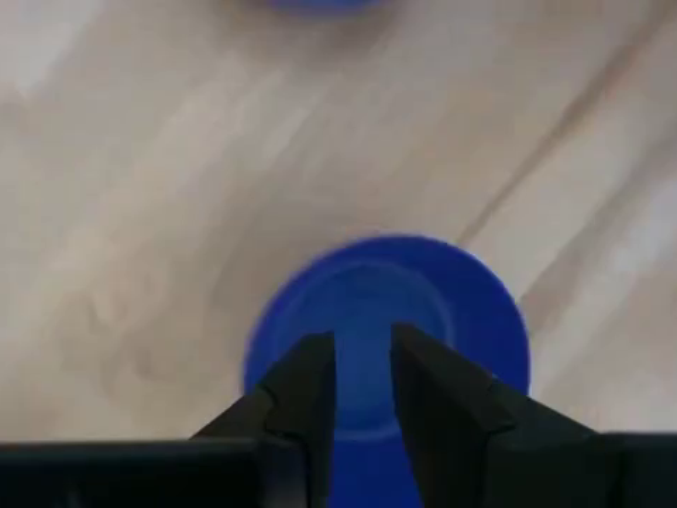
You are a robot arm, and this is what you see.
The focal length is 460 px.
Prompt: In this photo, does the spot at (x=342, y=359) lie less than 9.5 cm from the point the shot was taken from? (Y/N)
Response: N.

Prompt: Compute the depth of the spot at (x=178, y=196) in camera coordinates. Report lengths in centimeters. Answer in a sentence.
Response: The depth of the spot at (x=178, y=196) is 20.9 cm.

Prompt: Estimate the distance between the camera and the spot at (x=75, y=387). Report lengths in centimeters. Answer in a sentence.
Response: The range from the camera to the spot at (x=75, y=387) is 20.7 cm.

